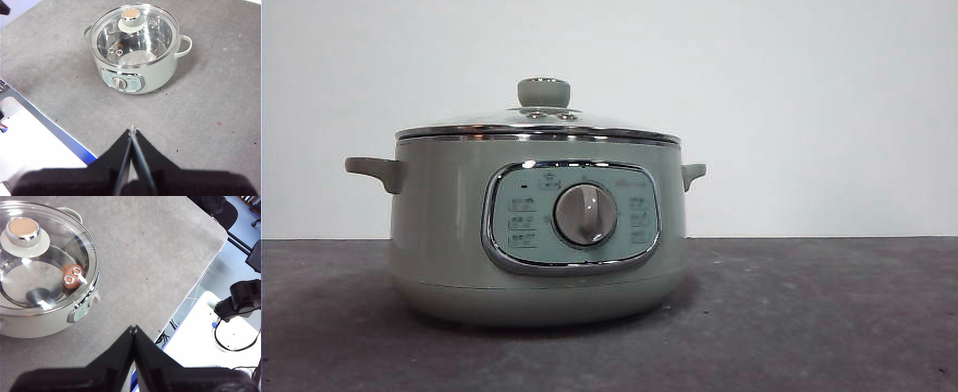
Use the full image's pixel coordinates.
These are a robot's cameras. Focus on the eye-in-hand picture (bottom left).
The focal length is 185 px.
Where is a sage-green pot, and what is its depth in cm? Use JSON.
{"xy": [36, 320], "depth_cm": 29.9}
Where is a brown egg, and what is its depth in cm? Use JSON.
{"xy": [70, 271], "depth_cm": 33.4}
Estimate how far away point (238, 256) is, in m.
2.241
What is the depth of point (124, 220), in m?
0.649
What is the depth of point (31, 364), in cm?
36.9
